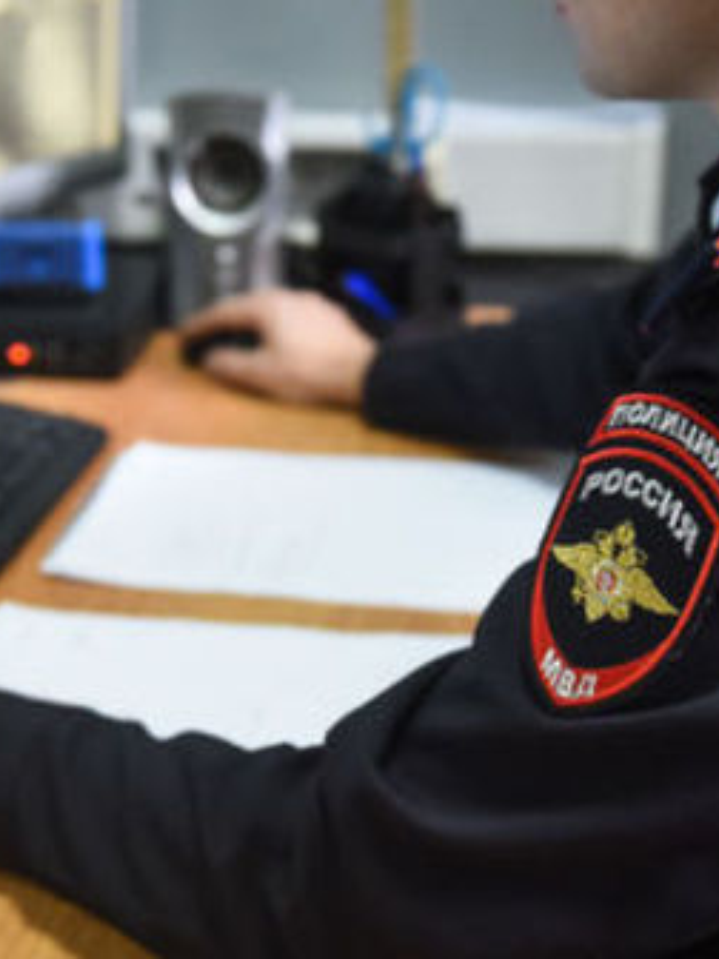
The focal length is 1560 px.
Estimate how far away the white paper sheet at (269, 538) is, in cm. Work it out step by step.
Edges: (81, 508), (538, 544)
Real size ≈ 34.5 cm
Size in the image = √((538 - 81)² + (544 - 508)²) = 458 px
Depth = focal length · real size / size in the image = 1560 · 34.5 / 458 = 117.5 cm
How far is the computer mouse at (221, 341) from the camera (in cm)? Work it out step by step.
Edges: (182, 358), (260, 335)
Real size ≈ 7.8 cm
Size in the image = √((260 - 182)² + (358 - 335)²) = 81 px
Depth = focal length · real size / size in the image = 1560 · 7.8 / 81 = 150.2 cm
